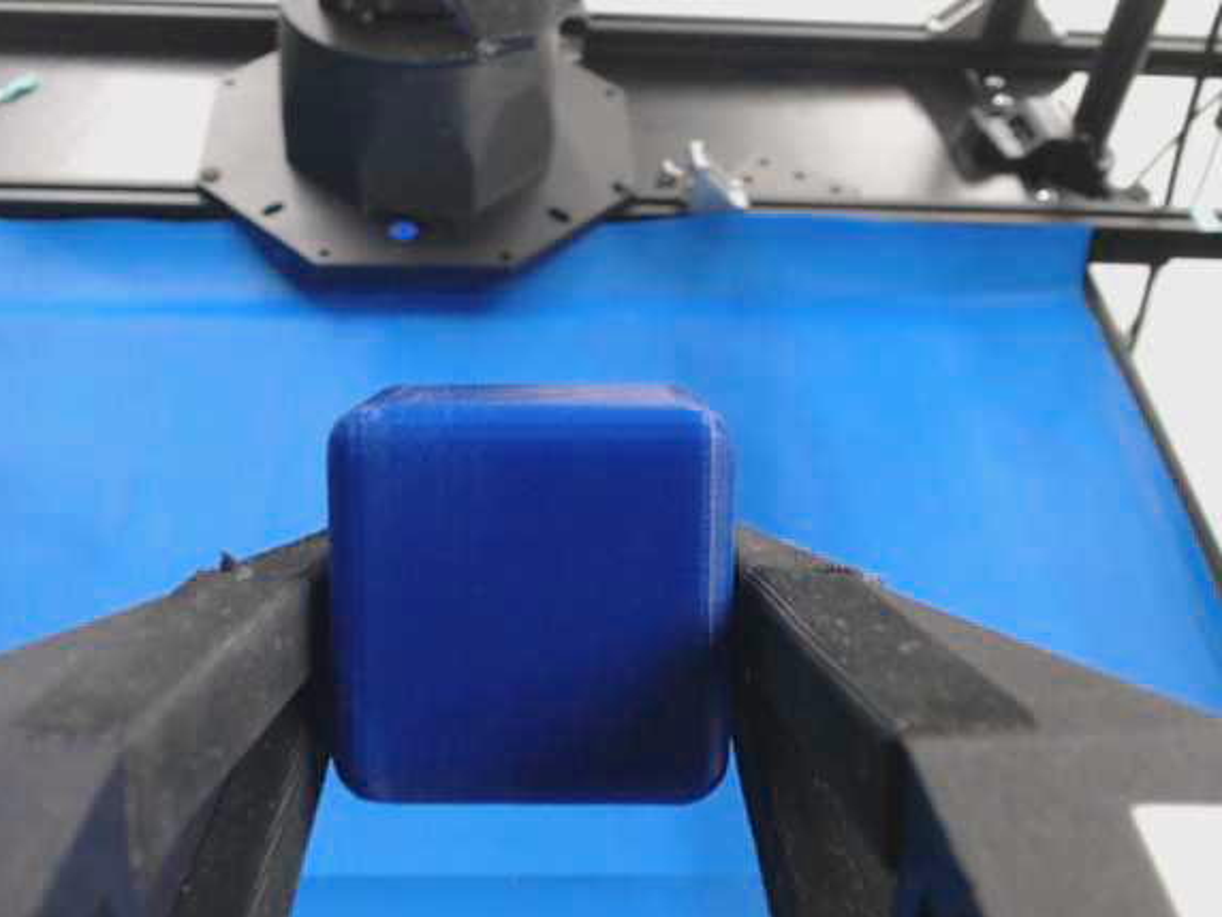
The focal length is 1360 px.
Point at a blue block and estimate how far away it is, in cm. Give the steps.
Position in the image: (530, 576)
Edges: (334, 594), (729, 594)
Apparent span = 729 - 334 = 395 px
Real span ≈ 4.1 cm
Distance from the camera = focal length * real span / apparent span = 1360 * 4.1 / 395 = 14.1 cm
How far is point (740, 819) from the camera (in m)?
0.440
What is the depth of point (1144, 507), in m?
0.539
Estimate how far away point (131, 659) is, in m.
0.111
